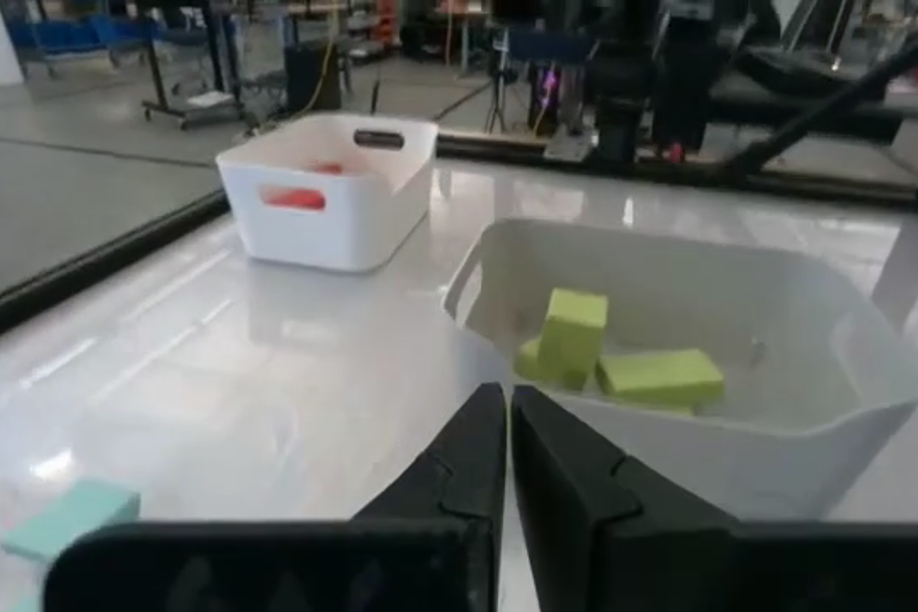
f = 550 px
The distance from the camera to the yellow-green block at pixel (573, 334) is 28.5 cm.
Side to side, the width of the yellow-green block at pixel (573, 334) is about 3.0 cm.
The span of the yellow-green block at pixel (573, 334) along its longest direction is 4.4 cm.
